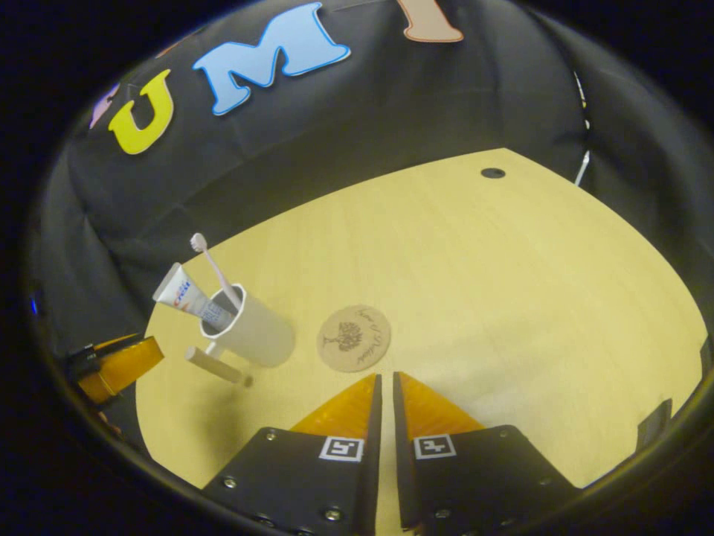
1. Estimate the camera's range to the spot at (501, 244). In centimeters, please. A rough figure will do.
Estimated at 30cm.
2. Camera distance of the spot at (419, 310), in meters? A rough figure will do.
0.28m.
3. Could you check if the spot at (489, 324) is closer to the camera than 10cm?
No
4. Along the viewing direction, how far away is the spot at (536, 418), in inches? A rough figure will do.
The spot at (536, 418) sits about 5in away.
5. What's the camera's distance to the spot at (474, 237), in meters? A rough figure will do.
Maybe 0.33m.
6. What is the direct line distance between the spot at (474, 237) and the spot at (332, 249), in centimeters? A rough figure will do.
They're about 24cm apart.
